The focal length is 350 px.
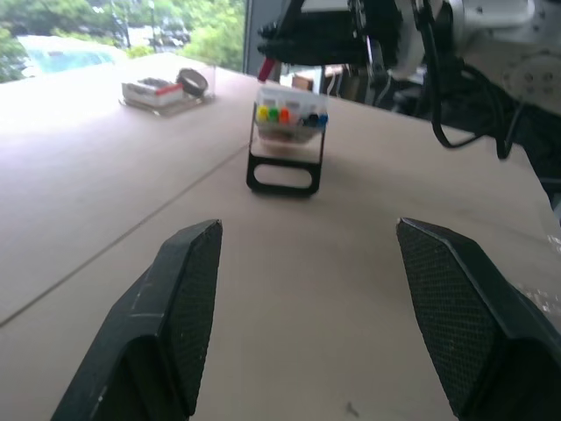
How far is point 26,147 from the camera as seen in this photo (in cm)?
37.9

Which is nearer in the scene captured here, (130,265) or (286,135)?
(130,265)

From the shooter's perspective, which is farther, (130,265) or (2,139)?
(2,139)

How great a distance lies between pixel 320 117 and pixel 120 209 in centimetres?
20.6

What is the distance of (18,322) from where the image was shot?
8.29 inches

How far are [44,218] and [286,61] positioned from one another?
0.798 ft

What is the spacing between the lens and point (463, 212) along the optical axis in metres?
0.383

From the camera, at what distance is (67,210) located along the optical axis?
0.993 ft

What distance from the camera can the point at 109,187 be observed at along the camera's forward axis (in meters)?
0.340

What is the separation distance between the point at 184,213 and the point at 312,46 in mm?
182

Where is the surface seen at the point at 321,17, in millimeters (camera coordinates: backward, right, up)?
(-257, 30, 148)

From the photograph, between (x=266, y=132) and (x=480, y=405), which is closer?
(x=480, y=405)

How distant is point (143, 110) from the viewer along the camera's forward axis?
517 millimetres

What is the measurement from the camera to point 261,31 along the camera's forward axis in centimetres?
29.7

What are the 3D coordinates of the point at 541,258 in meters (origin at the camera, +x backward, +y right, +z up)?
(-0.334, 0.255, -0.044)

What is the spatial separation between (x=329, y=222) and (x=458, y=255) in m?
0.266

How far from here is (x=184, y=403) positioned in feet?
0.219

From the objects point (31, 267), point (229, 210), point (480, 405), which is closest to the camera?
point (480, 405)

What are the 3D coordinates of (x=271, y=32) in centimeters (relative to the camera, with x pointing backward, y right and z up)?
(-27.5, -0.8, 14.6)

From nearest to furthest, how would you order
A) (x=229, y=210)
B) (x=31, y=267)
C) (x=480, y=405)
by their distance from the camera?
(x=480, y=405) → (x=31, y=267) → (x=229, y=210)

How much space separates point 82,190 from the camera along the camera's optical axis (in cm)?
32.9

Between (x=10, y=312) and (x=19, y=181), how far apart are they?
0.168 m

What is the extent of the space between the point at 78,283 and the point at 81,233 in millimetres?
57
